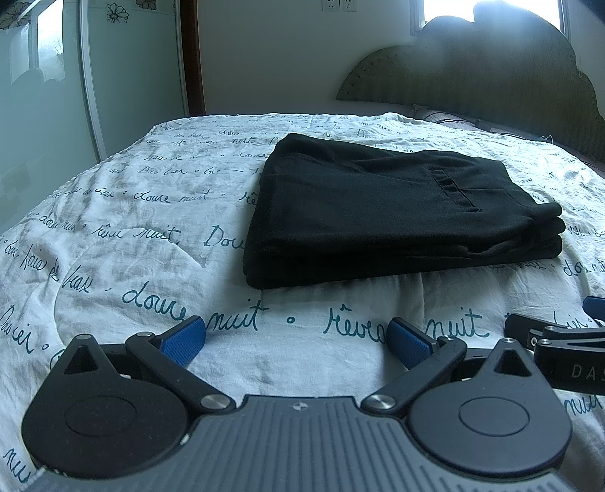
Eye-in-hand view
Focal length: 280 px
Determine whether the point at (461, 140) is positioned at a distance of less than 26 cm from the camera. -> no
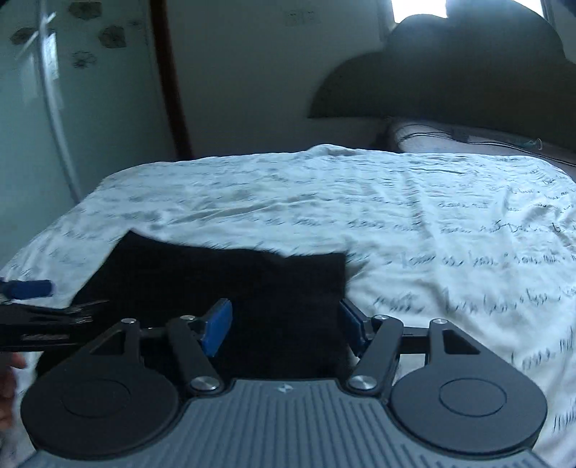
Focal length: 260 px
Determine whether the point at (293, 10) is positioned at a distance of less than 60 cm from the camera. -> no
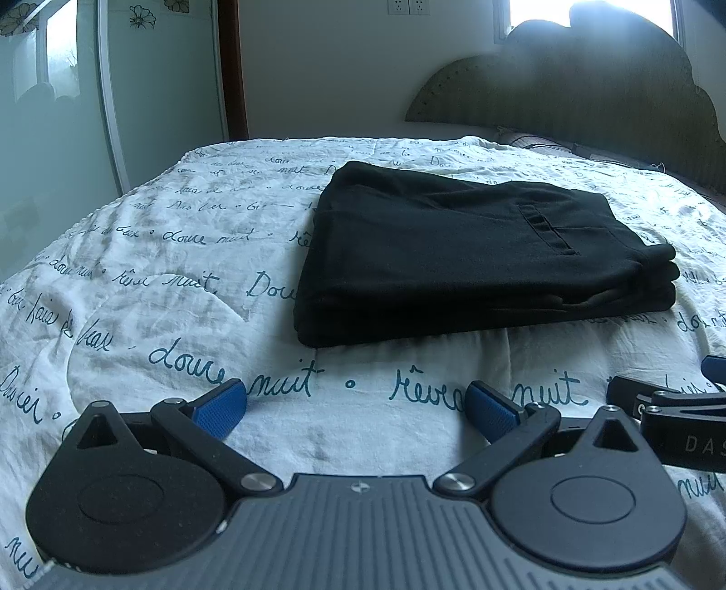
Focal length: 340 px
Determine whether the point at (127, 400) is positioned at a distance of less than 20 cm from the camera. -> yes
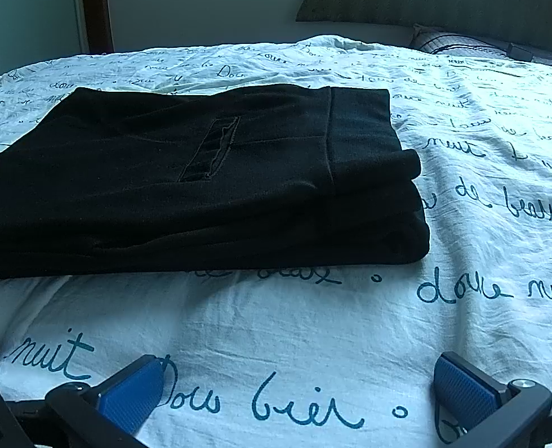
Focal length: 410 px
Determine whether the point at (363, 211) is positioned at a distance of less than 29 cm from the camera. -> yes
